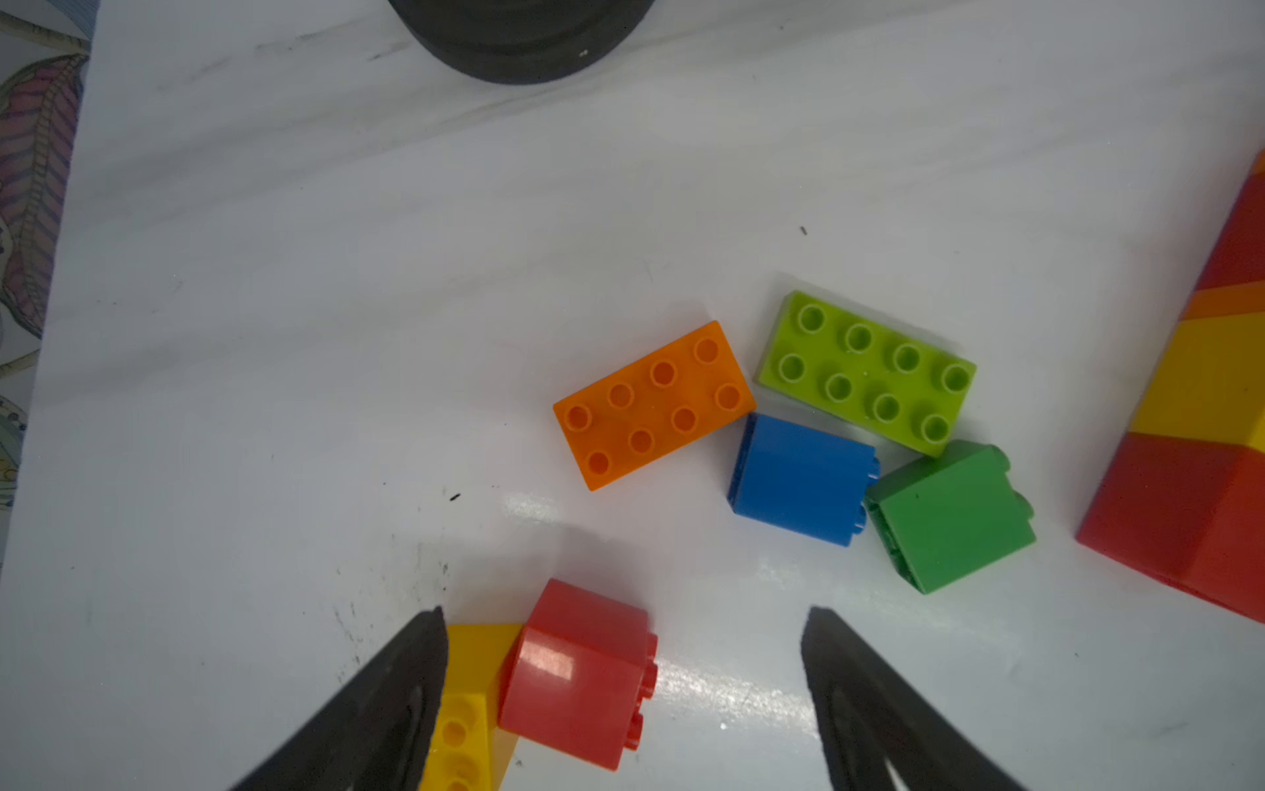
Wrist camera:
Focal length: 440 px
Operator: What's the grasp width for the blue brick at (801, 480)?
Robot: 1.6 in
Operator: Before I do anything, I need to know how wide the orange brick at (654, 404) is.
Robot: 1.2 in
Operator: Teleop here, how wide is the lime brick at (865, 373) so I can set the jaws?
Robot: 1.2 in
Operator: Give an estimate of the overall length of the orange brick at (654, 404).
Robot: 2.4 in
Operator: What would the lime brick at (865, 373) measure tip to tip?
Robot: 2.5 in
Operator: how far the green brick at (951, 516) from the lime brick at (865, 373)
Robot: 1.9 in
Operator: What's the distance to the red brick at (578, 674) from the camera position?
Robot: 5.2 in
